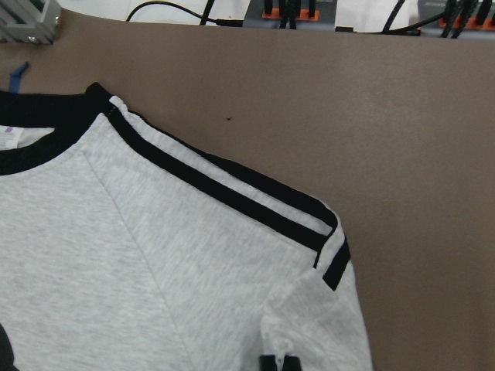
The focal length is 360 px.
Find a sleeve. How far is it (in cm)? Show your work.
Position in the image: (312, 320)
Edges: (262, 317), (356, 298)
Span in pixels = sqrt((356 - 262)**2 + (317 - 298)**2) = 96 px
True span ~ 5.5 cm
Depth = focal length * true span / span in pixels = 360 * 5.5 / 96 = 20.6 cm
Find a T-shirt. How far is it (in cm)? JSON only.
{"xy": [155, 255], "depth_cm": 24.1}
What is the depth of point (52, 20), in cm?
28.6
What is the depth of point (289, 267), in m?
0.230
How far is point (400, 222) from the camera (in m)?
0.233
